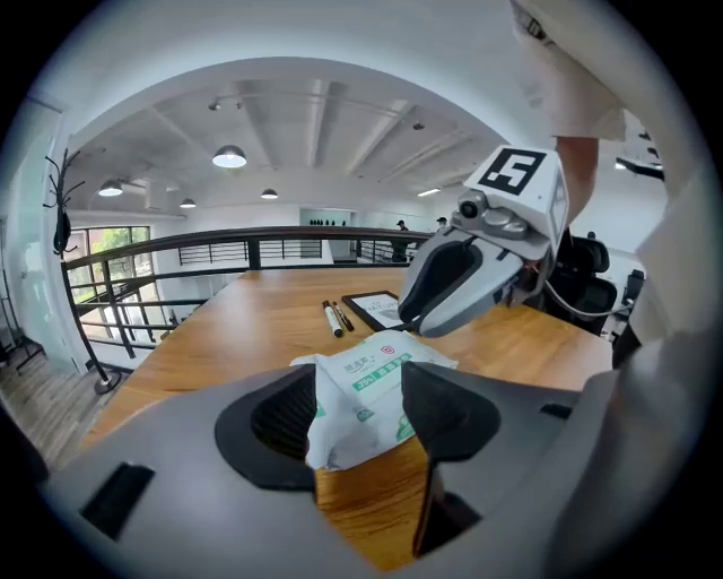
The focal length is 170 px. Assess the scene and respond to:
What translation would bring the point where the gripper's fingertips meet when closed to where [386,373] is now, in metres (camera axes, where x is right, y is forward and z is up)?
(0.021, 0.058, -0.041)

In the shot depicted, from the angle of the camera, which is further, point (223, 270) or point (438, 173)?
point (438, 173)

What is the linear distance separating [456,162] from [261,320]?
6.60 metres

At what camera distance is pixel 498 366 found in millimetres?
215

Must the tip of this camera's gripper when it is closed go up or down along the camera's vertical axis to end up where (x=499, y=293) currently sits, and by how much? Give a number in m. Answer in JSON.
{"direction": "up", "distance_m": 0.047}

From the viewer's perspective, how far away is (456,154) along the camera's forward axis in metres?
3.90

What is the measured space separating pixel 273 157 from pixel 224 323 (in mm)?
6632

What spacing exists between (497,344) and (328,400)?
0.33 m

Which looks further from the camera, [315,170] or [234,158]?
[315,170]

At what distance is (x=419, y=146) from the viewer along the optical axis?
3917mm

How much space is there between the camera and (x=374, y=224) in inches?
292.55

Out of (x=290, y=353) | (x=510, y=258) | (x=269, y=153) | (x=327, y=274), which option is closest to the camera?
(x=510, y=258)

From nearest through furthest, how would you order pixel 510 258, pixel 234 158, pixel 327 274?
pixel 510 258
pixel 327 274
pixel 234 158

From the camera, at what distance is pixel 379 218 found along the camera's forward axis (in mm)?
7391

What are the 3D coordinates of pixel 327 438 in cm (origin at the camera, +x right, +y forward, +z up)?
(-2.6, 10.8, -12.3)

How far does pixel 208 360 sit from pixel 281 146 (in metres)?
6.12

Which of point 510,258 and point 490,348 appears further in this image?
point 490,348

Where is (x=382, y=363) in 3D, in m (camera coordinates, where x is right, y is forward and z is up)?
(0.025, 0.181, -0.089)

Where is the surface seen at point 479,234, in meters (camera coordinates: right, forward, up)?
(0.112, 0.138, 0.047)

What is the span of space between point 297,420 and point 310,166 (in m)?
7.38

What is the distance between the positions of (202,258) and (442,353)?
8.14 m

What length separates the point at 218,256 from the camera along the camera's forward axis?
541.0 cm

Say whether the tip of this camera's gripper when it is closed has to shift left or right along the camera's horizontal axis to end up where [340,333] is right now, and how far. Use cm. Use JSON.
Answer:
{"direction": "left", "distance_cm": 4.3}

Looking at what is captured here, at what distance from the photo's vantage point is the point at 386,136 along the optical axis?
11.877 ft

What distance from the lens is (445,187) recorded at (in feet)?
19.24

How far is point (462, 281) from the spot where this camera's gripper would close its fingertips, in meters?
0.10

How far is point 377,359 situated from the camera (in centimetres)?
18.8
